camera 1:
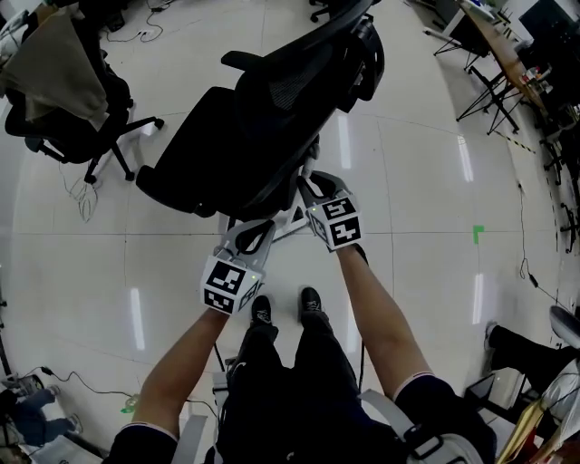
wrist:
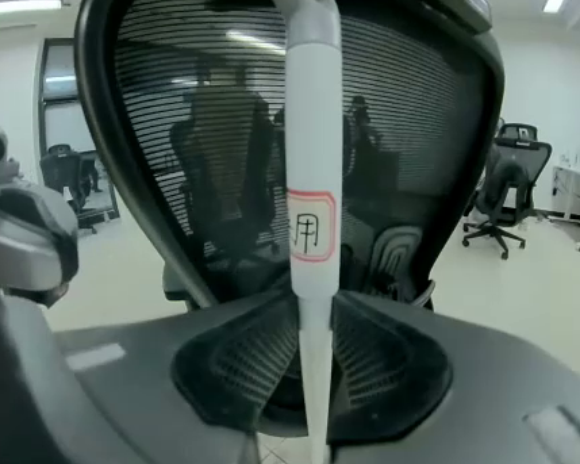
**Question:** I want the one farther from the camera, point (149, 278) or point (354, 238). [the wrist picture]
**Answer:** point (149, 278)

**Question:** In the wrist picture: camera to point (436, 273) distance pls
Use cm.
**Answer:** 123.1 centimeters

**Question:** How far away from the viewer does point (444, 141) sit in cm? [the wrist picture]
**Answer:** 20.3 centimeters

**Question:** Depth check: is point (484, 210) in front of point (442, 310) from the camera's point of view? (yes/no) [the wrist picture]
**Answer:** no

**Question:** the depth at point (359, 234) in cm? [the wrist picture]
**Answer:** 24.6 centimeters

